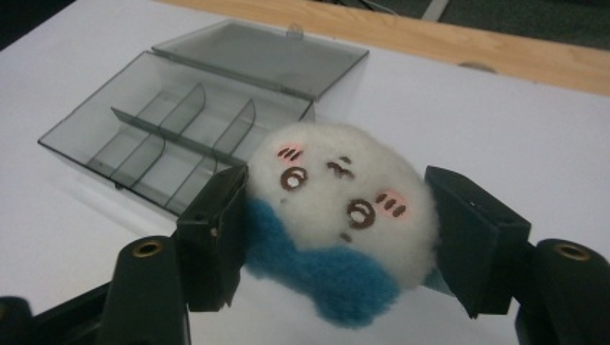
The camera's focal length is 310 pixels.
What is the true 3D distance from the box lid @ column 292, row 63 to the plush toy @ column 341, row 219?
293 millimeters
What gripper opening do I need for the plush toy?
53 millimeters
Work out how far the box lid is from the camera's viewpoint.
335 millimeters
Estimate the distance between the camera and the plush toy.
71 millimeters
